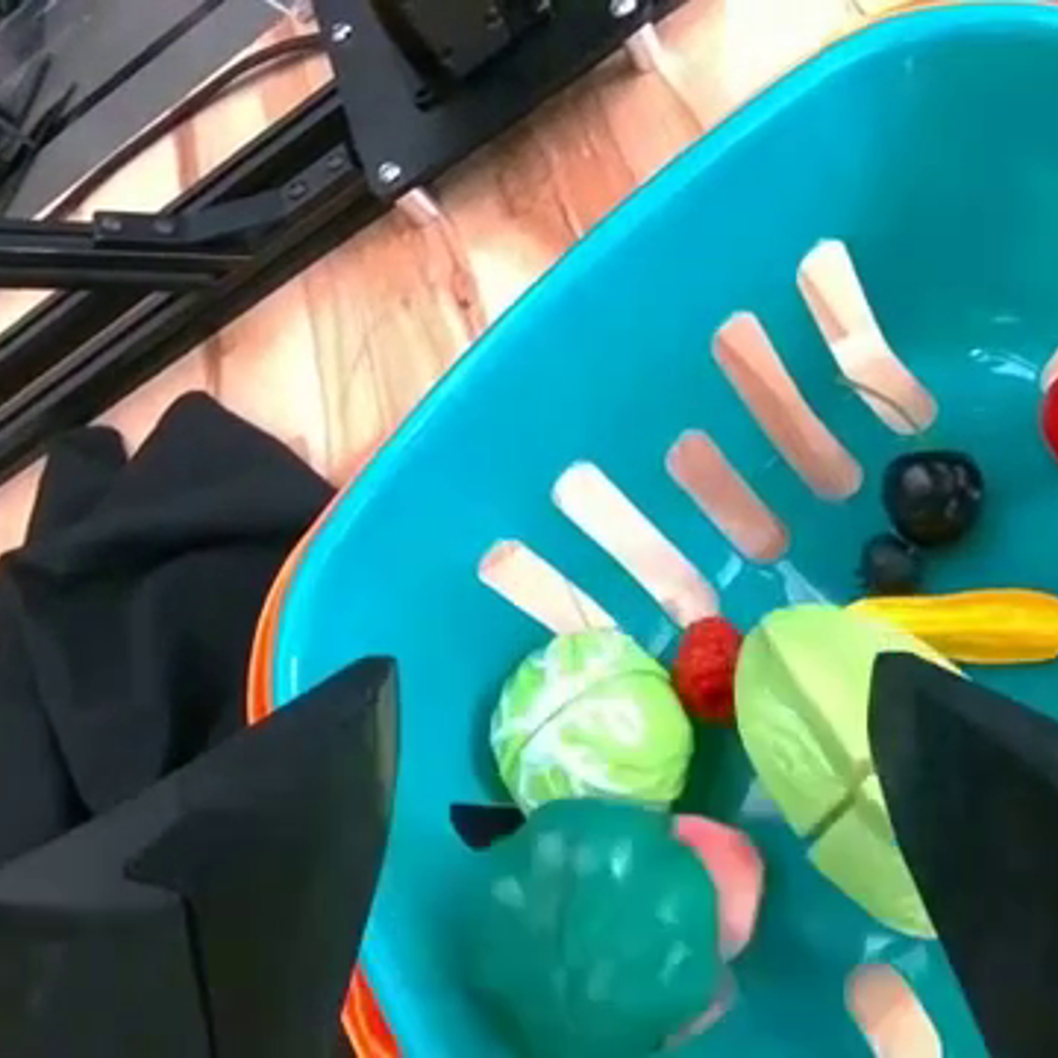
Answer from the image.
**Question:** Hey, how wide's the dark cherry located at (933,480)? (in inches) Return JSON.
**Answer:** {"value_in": 0.9}

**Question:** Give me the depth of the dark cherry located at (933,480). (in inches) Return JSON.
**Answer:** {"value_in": 9.1}

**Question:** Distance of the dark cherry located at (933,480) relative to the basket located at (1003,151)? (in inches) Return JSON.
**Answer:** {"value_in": 3.0}

